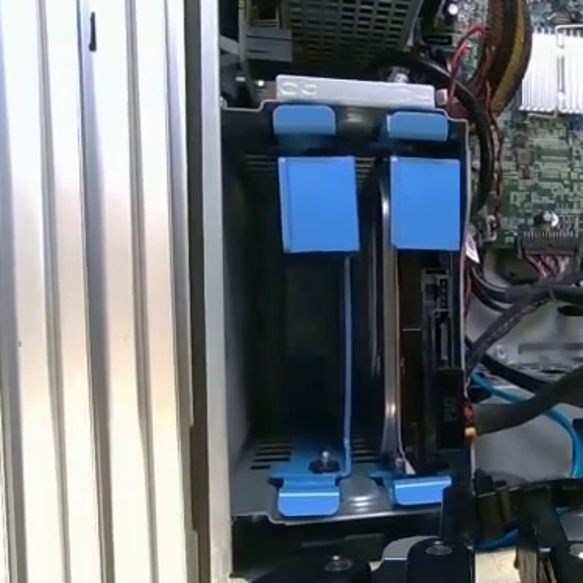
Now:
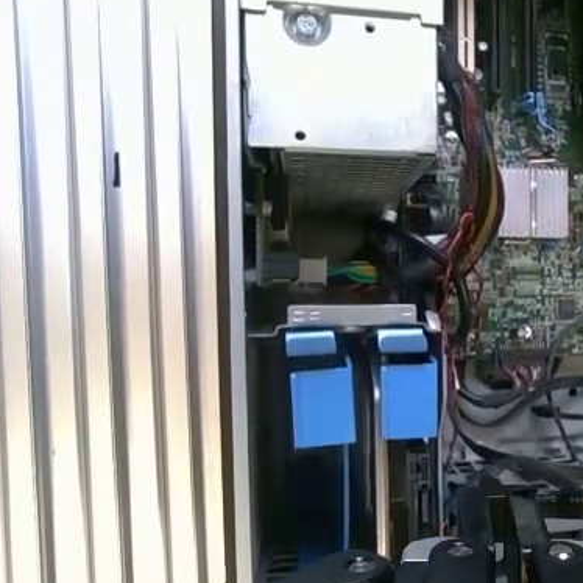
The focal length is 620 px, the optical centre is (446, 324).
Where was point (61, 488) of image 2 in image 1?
[28, 385]
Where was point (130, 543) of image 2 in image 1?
[106, 449]
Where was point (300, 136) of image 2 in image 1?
out of view
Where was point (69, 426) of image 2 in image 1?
[37, 314]
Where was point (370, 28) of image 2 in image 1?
out of view
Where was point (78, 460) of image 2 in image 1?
[48, 354]
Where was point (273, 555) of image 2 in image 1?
[261, 444]
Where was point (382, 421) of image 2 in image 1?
[392, 229]
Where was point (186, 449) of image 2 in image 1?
[170, 346]
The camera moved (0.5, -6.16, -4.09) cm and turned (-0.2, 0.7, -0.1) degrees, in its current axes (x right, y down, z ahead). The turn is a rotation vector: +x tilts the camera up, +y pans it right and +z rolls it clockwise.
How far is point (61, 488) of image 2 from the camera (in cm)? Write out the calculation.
Same point in image 1: (28, 385)
Lens distortion: small
With the camera's turn undone = (28, 385) rotated by (0.2, -0.7, 0.1) degrees = (17, 383)
Disparity in y = 383 − 488 = -105 px
Pixels from centre = 383 − 324 = 59 px
Depth = (focal length × move down − pixels from centre × move ahead) / disparity = (620 × (-6.16) − 59 × (-4.09)) / (-105) = (-3819.2 − (-241.31)) / (-105) = -3577.89 / (-105) = 34.1 cm
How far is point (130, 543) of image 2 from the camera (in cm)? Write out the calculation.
Same point in image 1: (106, 449)
Lens distortion: small
With the camera's turn undone = (106, 449) rotated by (0.2, -0.7, 0.1) degrees = (96, 447)
Disparity in y = 447 − 543 = -96 px
Pixels from centre = 447 − 324 = 123 px
Depth = (focal length × move down − pixels from centre × move ahead) / disparity = (620 × (-6.16) − 123 × (-4.09)) / (-96) = (-3819.2 − (-503.07)) / (-96) = -3316.13 / (-96) = 34.5 cm
